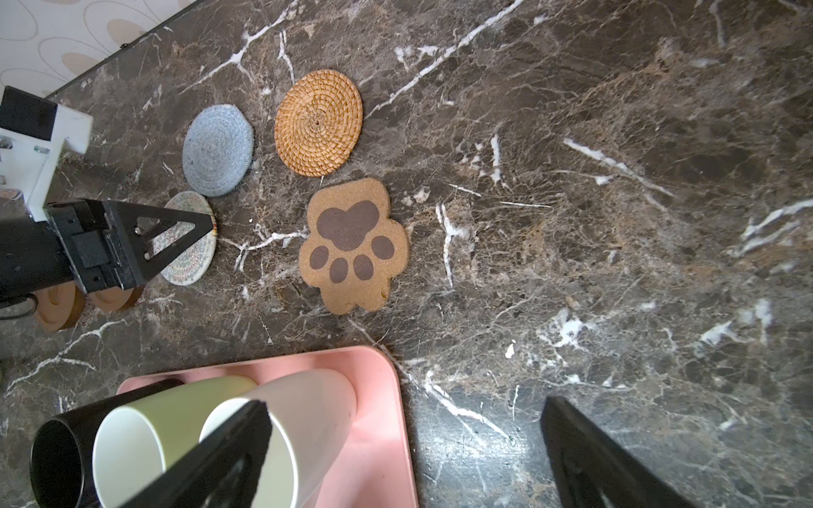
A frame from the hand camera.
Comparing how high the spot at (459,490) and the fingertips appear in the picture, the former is lower.
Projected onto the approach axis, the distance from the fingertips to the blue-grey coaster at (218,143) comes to 29.3 centimeters.
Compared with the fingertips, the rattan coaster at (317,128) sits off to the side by 9.4 centimeters to the left.
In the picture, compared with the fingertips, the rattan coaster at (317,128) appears higher.
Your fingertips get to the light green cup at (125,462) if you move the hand 23.2 centimeters to the left, 16.2 centimeters down and 7.3 centimeters forward.
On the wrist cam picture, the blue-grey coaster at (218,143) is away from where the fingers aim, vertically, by 4.5 centimeters up.
